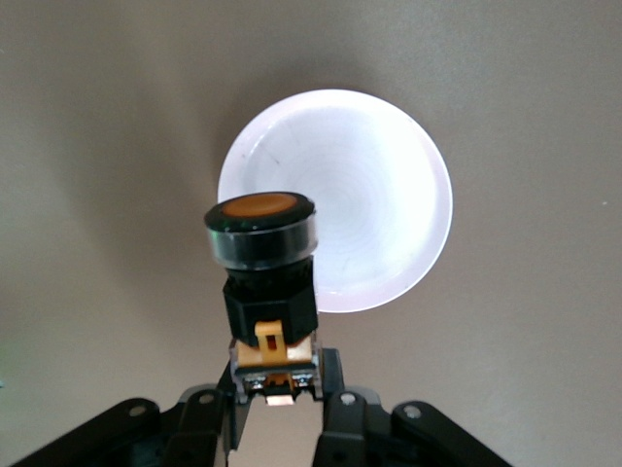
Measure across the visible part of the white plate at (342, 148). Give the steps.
Actual span ≈ 18.0 cm
Edge pixels: (267, 108), (423, 275)
Apparent span = √((423 - 267)² + (275 - 108)²) = 229 px
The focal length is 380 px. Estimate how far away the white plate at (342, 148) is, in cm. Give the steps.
Depth = focal length · actual span / apparent span = 380 · 18.0 / 229 = 29.9 cm
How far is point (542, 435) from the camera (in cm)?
37.7
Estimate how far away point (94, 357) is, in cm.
41.6
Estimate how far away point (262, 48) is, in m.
0.275
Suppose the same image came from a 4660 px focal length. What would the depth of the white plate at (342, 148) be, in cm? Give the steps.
Depth = focal length · actual span / apparent span = 4660 · 18.0 / 229 = 366.3 cm
